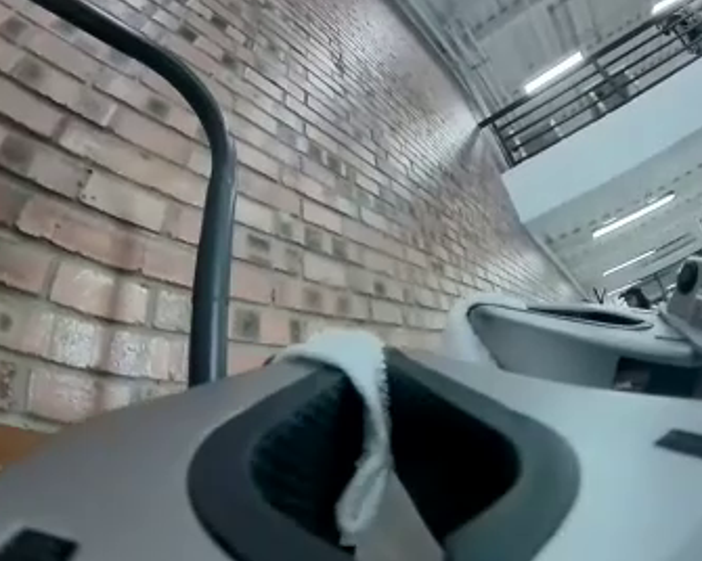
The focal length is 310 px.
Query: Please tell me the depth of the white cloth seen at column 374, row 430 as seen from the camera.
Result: Along the camera's viewing axis, the white cloth seen at column 374, row 430 is 10.6 cm out.
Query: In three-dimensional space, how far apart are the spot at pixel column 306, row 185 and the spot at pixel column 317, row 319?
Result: Straight-line distance, the spot at pixel column 306, row 185 to the spot at pixel column 317, row 319: 28.6 cm.
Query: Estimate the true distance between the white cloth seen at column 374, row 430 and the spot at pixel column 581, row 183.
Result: The white cloth seen at column 374, row 430 and the spot at pixel column 581, row 183 are 341.7 cm apart.
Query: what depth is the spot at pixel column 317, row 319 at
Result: Along the camera's viewing axis, the spot at pixel column 317, row 319 is 58.0 cm out.
